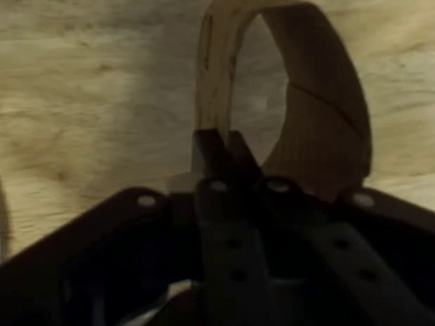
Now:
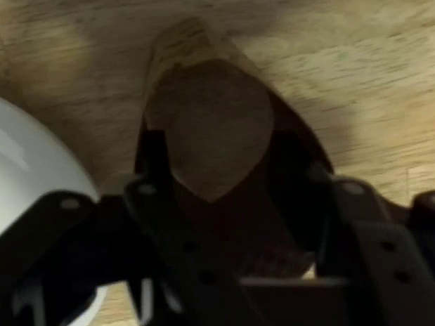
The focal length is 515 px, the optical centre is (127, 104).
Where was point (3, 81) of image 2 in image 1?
out of view
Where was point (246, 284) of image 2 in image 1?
on the gripper
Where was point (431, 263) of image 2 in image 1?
on the gripper
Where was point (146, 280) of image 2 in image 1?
on the gripper
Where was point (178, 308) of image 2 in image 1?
on the gripper
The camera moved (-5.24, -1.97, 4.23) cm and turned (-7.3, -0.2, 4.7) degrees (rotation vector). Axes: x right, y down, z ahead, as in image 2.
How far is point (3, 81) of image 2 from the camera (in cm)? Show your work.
Match in image 1: out of view, so can't triangulate
Depth by eye ~ 21.3 cm
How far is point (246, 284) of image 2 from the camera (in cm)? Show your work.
Match in image 1: it moves with the camera, so can't triangulate
Depth by eye ~ 9.6 cm
